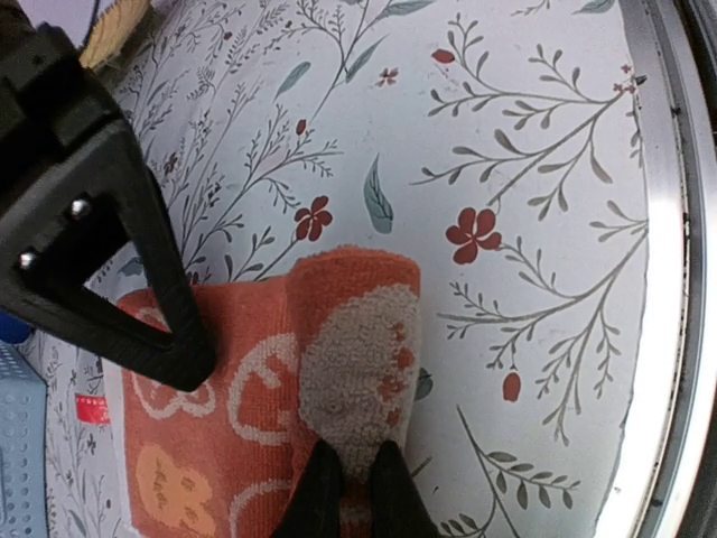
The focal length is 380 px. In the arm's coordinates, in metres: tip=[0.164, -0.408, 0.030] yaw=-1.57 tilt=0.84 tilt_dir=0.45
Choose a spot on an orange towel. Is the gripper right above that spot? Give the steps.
Orange towel: at (319, 341)
Going straight down, the gripper lands at: (356, 456)
Gap right in the picture ~ -0.003 m
Gap up in the picture ~ 0.031 m
Picture right, in the arm's axes = (cos(yaw), sin(yaw)) = (cos(-1.57), sin(-1.57)) = (0.001, -1.000)
Picture up, in the arm's axes = (-sin(yaw), cos(yaw)) = (1.000, 0.001)
Move = gap right * picture right + gap up * picture up = -0.003 * (0.001, -1.000) + 0.031 * (1.000, 0.001) = (0.031, 0.003) m
Target = tip + move = (0.164, -0.408) + (0.031, 0.003) = (0.195, -0.405) m
Length of the move = sqrt(0.031**2 + 0.003**2) = 0.031 m
Lined up (within 0.02 m)? 0.031 >= 0.02, so no
